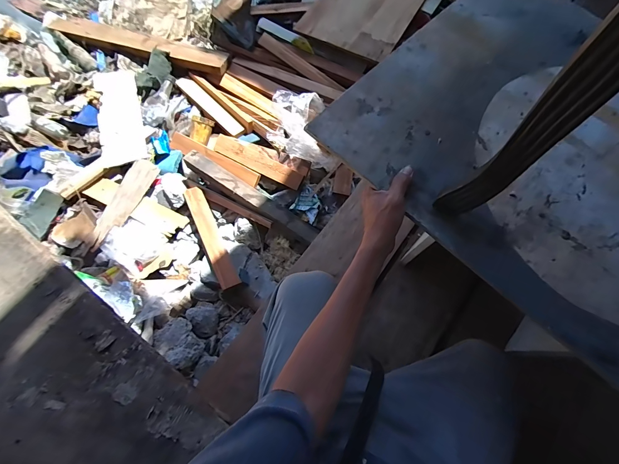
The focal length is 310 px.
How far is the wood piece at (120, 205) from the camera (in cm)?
97.0
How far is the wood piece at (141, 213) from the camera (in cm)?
98.6
